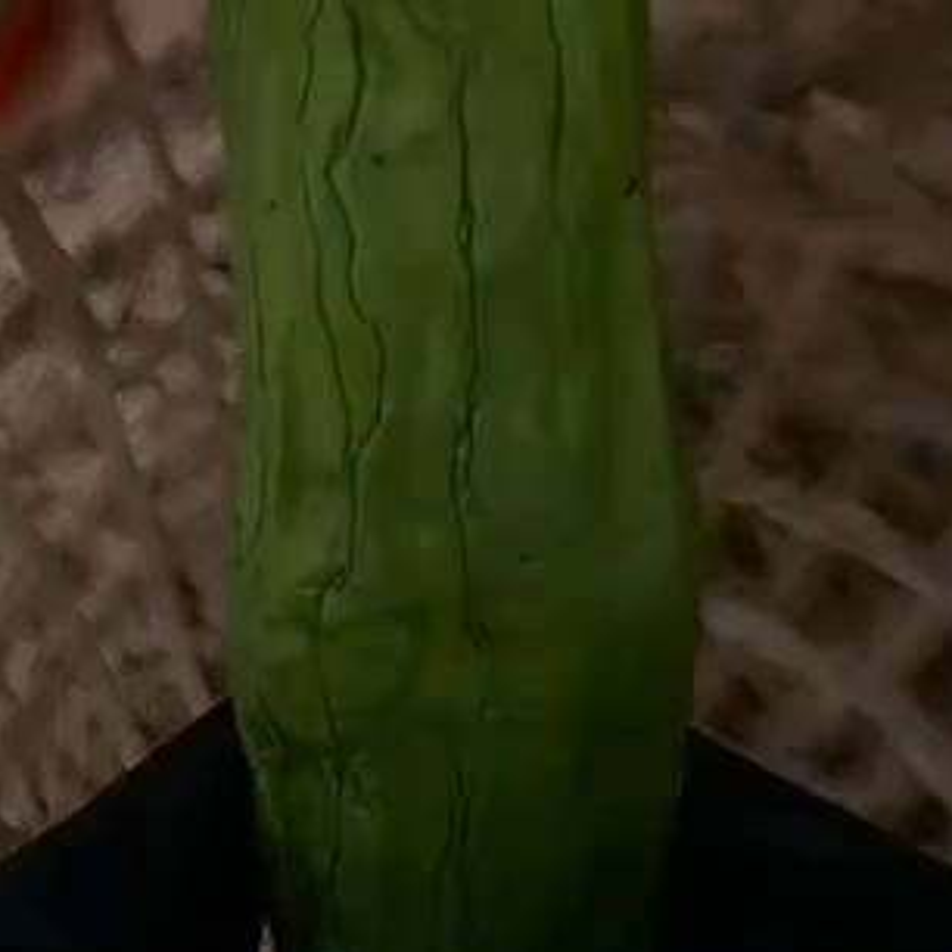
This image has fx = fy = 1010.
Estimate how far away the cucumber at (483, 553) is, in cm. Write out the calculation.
Actual size ~ 3.5 cm
Edges: (234, 561), (691, 548)
Apparent size = sqrt((691 - 234)**2 + (561 - 548)**2) = 457 px
Distance = focal length * actual size / apparent size = 1010 * 3.5 / 457 = 7.7 cm
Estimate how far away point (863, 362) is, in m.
0.159
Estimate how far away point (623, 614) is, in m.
0.076
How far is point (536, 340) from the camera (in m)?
0.071
